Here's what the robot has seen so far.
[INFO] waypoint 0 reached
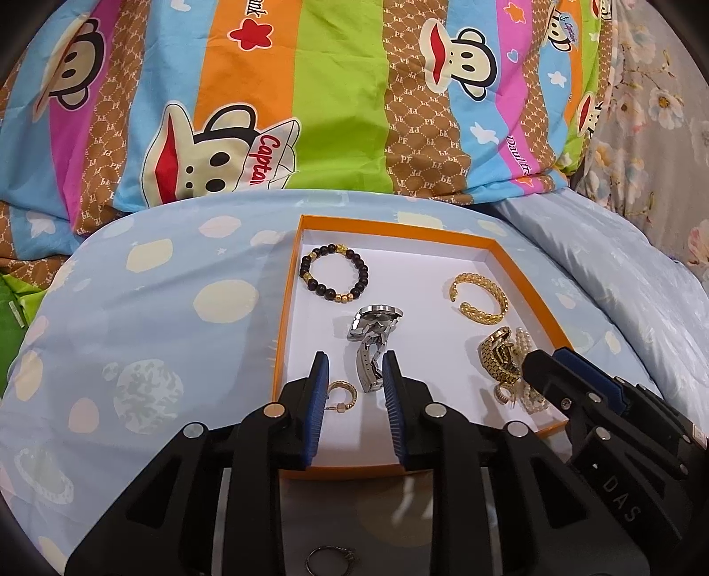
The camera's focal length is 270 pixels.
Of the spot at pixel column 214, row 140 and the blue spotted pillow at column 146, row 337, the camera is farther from the spot at pixel column 214, row 140.
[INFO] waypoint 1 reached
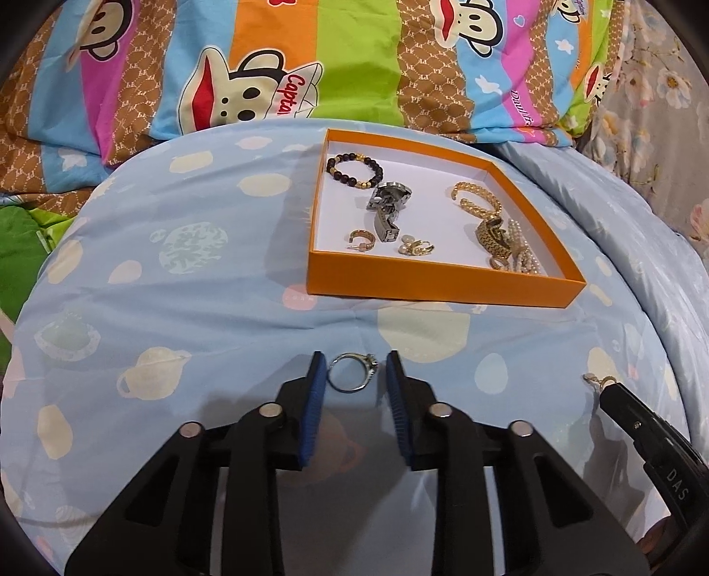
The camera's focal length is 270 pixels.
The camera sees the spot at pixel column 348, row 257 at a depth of 5.2 in.
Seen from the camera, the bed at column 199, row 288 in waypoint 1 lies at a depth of 5.5 in.
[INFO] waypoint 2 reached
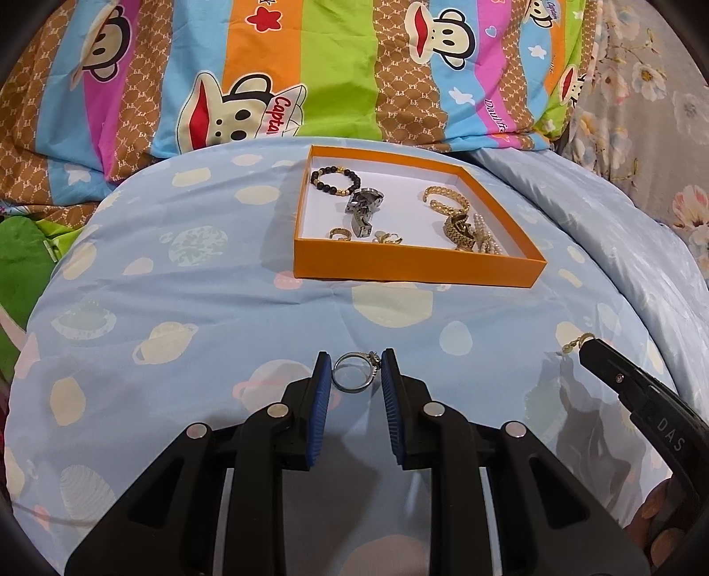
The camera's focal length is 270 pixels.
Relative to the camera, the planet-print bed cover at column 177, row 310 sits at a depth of 5.8 in.
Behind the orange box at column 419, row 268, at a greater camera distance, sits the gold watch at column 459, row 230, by 2.2 in.
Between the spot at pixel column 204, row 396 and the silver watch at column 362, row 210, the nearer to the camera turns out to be the spot at pixel column 204, row 396.
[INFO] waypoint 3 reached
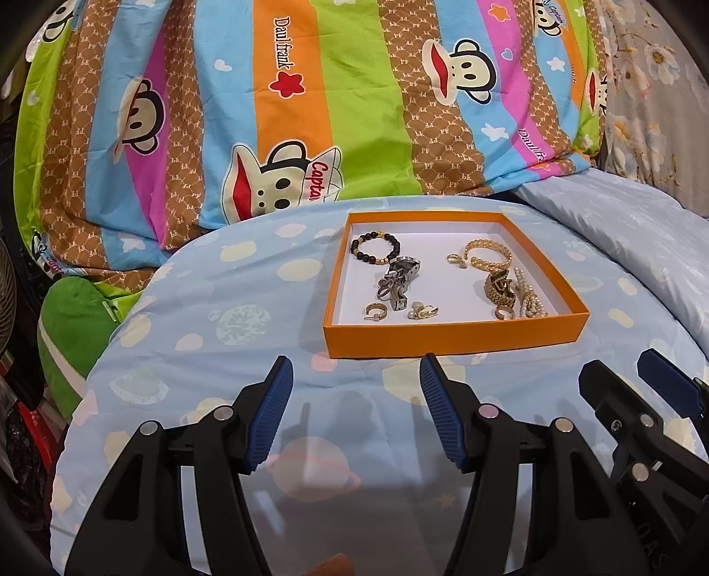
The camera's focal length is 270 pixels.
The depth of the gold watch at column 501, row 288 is 8.8 in.
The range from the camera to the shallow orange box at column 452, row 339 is 6.8 in.
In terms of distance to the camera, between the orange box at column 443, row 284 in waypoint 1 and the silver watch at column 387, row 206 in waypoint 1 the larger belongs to the silver watch.
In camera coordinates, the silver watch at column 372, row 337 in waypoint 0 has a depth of 6.6 in.
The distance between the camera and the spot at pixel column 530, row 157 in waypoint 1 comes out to 14.6 in.
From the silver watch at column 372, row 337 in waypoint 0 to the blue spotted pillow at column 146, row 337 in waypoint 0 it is 6.1 in.
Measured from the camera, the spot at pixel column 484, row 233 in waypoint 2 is 9.4 in away.
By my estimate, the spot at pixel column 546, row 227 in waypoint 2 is 12.6 in from the camera.
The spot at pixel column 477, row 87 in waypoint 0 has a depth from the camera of 15.6 in.
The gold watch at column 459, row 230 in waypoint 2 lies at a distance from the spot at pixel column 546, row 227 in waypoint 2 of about 8.0 in.
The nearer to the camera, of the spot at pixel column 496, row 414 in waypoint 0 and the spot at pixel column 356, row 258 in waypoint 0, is the spot at pixel column 496, row 414 in waypoint 0.
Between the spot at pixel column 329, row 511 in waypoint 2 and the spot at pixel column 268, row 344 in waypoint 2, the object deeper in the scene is the spot at pixel column 268, row 344 in waypoint 2.
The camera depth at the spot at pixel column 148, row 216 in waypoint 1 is 6.8 in.
